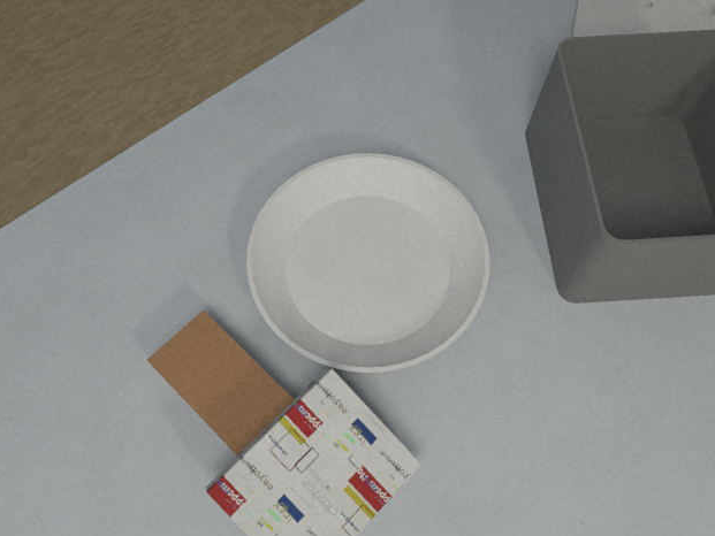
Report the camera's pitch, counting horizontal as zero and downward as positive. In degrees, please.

65°

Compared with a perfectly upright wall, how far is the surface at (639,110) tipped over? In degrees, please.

1°

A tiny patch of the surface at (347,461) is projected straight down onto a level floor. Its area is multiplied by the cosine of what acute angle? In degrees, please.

18°

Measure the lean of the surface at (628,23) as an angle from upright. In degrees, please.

90°

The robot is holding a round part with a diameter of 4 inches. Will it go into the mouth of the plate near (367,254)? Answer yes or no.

yes

